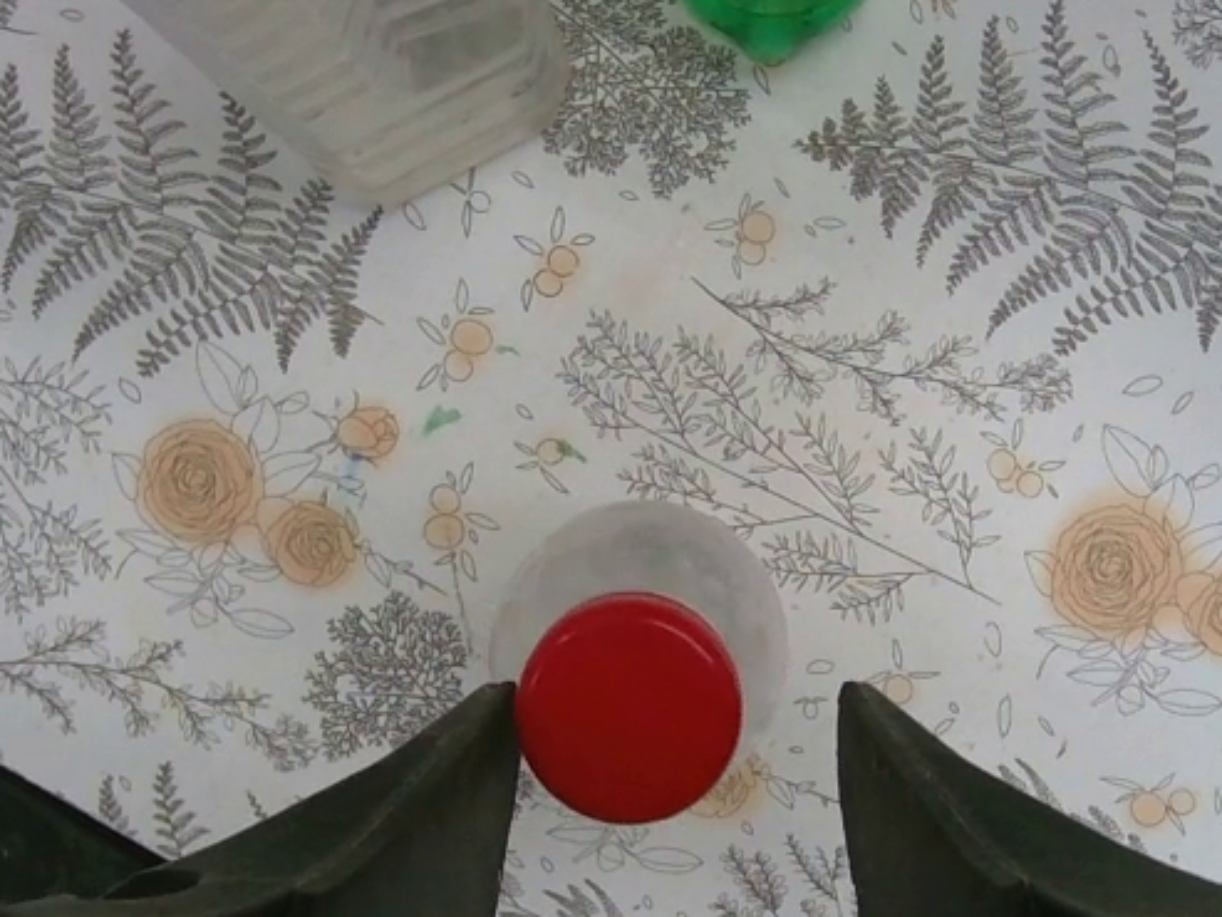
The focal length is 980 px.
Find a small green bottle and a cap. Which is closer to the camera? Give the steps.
Small green bottle: at (769, 16), depth ≈ 26.5 cm
Cap: at (625, 707), depth ≈ 12.6 cm
Depths: 12.6 < 26.5
Closer to the camera: cap
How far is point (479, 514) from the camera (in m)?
0.307
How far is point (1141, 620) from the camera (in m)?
0.305
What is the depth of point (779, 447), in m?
0.303
